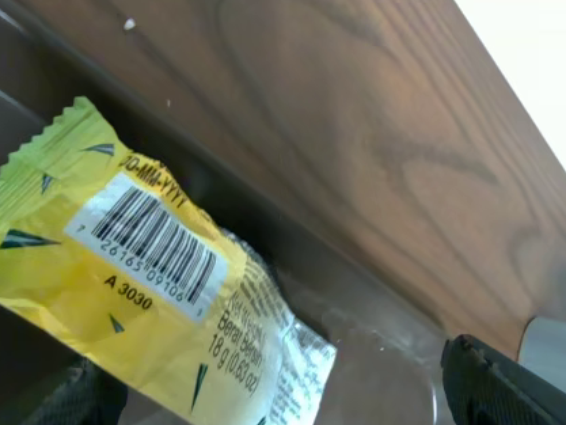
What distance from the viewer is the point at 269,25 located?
0.158m

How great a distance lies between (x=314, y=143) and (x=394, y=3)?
0.295 ft

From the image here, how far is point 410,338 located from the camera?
199 millimetres

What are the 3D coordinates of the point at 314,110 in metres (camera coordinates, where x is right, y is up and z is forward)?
(0.012, 0.040, 0.172)

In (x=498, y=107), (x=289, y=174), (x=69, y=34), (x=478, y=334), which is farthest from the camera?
(x=498, y=107)

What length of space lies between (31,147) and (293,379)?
92 mm

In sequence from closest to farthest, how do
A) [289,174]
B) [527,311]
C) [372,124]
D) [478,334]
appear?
[289,174]
[372,124]
[478,334]
[527,311]

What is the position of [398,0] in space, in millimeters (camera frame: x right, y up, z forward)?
(56, 102, 209)

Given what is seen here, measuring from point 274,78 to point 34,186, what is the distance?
0.097m

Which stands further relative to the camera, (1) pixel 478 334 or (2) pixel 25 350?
(1) pixel 478 334

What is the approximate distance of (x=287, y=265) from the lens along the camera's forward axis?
15.7 centimetres

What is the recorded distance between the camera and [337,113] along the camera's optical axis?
0.181 m

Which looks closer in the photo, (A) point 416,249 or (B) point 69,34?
(B) point 69,34

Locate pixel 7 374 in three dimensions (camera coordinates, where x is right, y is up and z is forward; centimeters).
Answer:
(-6.5, -3.8, 10.3)

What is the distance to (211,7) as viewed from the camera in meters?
0.142

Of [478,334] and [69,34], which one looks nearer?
[69,34]

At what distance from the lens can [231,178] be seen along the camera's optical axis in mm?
143

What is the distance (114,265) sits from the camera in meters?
0.087

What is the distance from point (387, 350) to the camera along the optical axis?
0.192m

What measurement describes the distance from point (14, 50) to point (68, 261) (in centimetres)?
5.5

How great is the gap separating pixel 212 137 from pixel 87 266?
68mm

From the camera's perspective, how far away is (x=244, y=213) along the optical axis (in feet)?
0.480

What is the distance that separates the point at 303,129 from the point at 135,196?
0.293 feet
